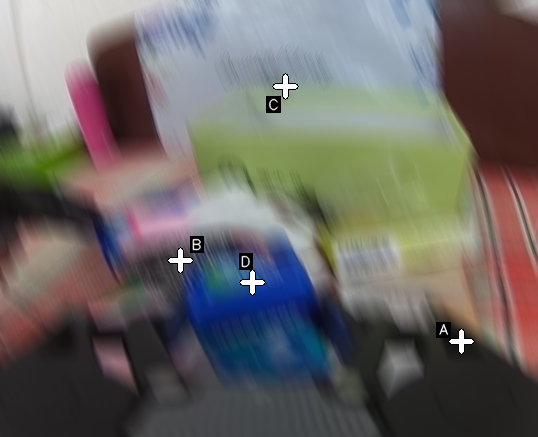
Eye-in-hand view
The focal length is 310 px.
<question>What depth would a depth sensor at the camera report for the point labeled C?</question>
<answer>~427 millimeters</answer>
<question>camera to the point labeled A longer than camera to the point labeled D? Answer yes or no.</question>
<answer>no</answer>
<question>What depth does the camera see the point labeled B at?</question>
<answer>~207 millimeters</answer>
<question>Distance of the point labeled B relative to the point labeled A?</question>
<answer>~178 millimeters</answer>
